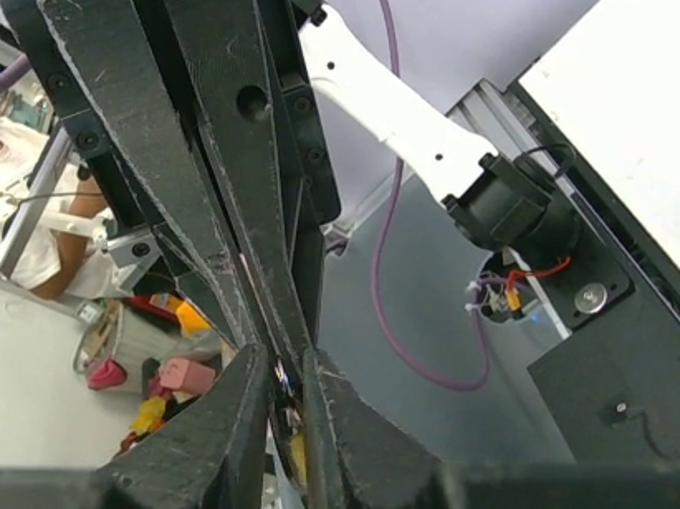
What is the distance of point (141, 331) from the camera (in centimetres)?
288.4

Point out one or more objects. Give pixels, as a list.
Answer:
- yellow keyring (295, 451)

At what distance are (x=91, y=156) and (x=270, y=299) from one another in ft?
0.23

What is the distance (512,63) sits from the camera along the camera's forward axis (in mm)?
857

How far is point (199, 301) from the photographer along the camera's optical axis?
0.653 ft

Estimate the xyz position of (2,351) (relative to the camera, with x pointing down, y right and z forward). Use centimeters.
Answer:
(40.9, -143.1, 265.1)

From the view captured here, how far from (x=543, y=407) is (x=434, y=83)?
0.44 metres

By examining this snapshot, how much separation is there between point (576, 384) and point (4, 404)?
2.49m

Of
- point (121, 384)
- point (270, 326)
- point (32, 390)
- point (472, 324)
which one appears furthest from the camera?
point (121, 384)

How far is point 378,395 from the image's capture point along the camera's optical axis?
2.516ft

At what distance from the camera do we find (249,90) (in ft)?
0.53

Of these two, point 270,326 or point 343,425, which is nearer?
point 343,425

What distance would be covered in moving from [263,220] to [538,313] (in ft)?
1.76

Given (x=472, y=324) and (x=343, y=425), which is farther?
(x=472, y=324)

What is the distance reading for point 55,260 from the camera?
148.4cm

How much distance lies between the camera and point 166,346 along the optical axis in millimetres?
2947

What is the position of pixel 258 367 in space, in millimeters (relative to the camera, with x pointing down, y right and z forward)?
(21, -15, 122)

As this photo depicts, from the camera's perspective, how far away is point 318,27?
548 millimetres
